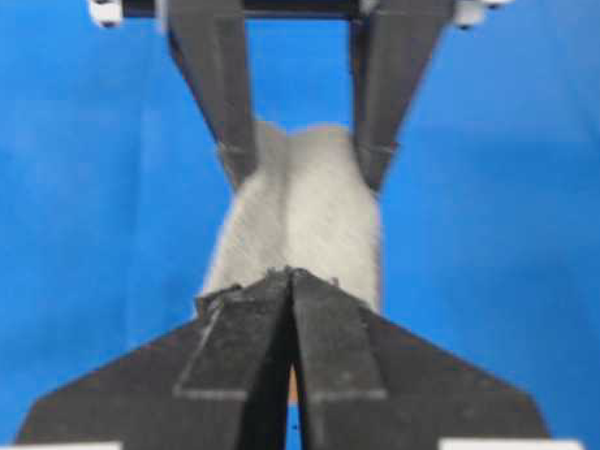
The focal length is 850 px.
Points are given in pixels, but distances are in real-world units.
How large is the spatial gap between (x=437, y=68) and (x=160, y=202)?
22.5 cm

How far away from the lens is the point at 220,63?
292 mm

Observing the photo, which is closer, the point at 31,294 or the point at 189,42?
the point at 189,42

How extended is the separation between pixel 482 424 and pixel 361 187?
229 mm

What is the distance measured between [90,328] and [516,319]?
226 millimetres

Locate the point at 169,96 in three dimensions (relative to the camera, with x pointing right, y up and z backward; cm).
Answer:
(-9.1, 8.9, -59.4)

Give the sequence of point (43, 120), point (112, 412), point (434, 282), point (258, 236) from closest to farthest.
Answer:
point (112, 412)
point (258, 236)
point (434, 282)
point (43, 120)

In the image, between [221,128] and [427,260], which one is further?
[427,260]

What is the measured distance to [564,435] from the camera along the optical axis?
39.4 centimetres

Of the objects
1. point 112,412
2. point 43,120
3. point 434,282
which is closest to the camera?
point 112,412

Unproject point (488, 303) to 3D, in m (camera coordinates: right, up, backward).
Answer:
(0.101, -0.042, -0.453)

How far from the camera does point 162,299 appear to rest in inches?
18.24

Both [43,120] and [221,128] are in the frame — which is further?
[43,120]

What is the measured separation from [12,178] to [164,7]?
290 millimetres

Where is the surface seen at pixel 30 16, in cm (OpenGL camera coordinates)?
(-21.3, 16.5, -67.5)

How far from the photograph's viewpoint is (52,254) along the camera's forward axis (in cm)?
49.1

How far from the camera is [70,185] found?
0.53 meters

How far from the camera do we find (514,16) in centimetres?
64.8

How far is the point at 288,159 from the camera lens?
1.054 ft

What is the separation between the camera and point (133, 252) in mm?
489

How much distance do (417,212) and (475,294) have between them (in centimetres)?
7.0

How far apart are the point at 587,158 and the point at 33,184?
349 mm

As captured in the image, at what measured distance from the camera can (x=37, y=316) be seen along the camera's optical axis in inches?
18.03
